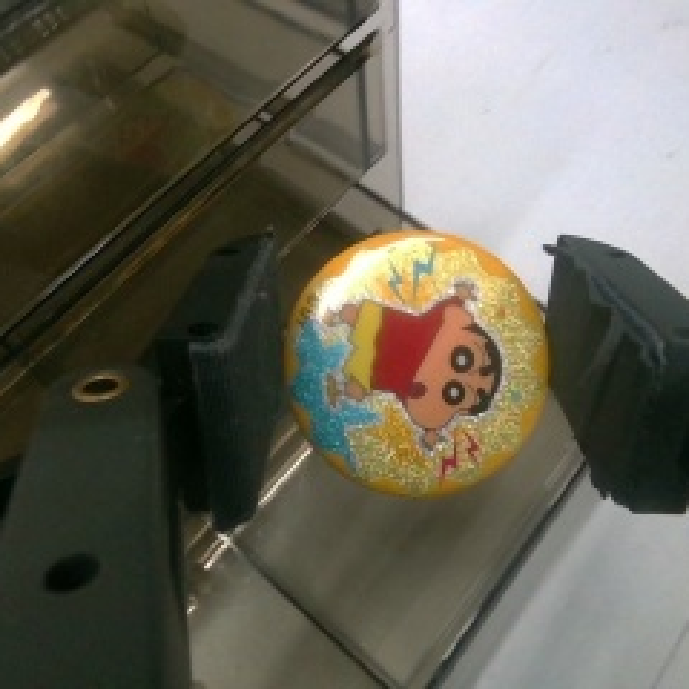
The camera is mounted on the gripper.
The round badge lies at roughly 3.8 inches from the camera.
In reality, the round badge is 1.6 inches wide.
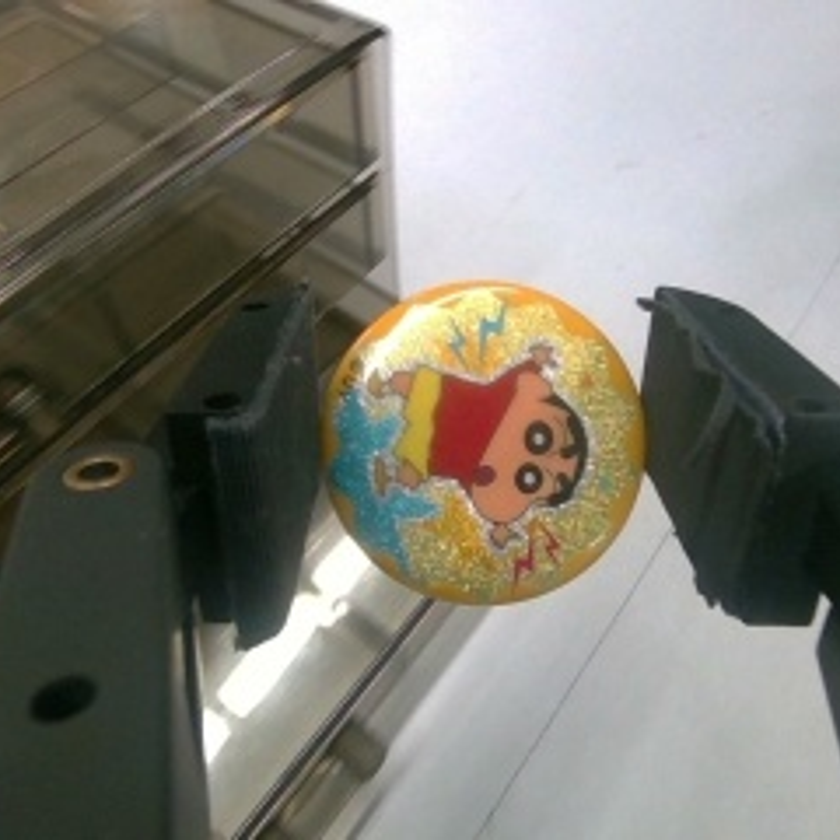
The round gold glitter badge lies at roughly 3.8 inches from the camera.
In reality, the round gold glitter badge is 1.6 inches wide.
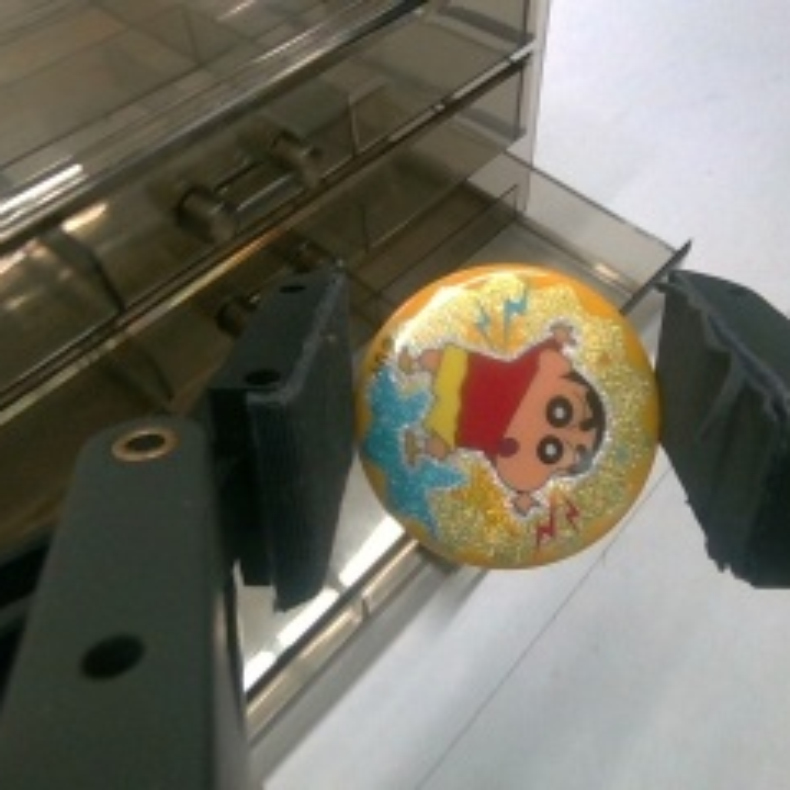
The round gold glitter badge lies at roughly 3.8 inches from the camera.
